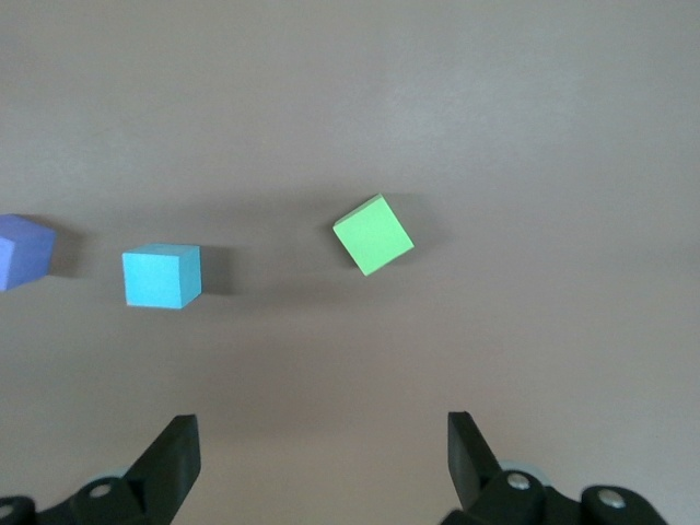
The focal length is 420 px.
Input: In three-dimensional space, how far apart are the green cube at pixel <372, 234> and pixel <660, 452>? A rough figure will do.
Output: The green cube at pixel <372, 234> and pixel <660, 452> are 47 centimeters apart.
Input: How far is pixel <509, 97> located from pixel <212, 356>? A rough figure will do.
Output: The estimated distance from pixel <212, 356> to pixel <509, 97> is 46 centimeters.
Input: Do you think pixel <212, 356> or pixel <60, 509> is closer to the camera?
Output: For pixel <212, 356> versus pixel <60, 509>, closer to the camera is pixel <60, 509>.
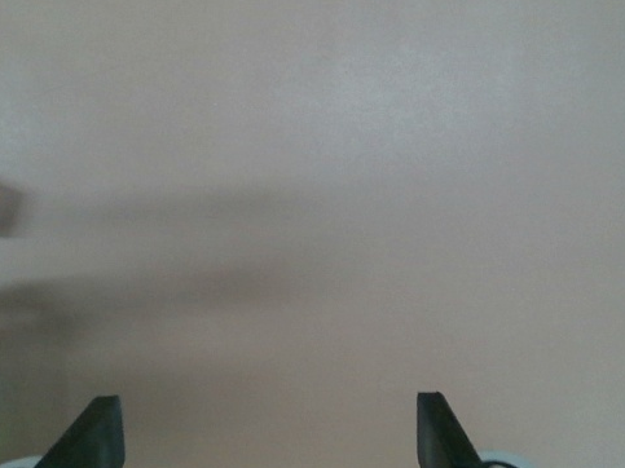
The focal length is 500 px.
Input: In three-dimensional space, how far apart are pixel <523, 453> and pixel <159, 190>? A rough figure will do.
Output: Pixel <523, 453> and pixel <159, 190> are 54 centimeters apart.
Input: How far is pixel <26, 140> located from pixel <428, 451>? A rough figure will do.
Output: The estimated distance from pixel <428, 451> to pixel <26, 140> is 58 centimeters.
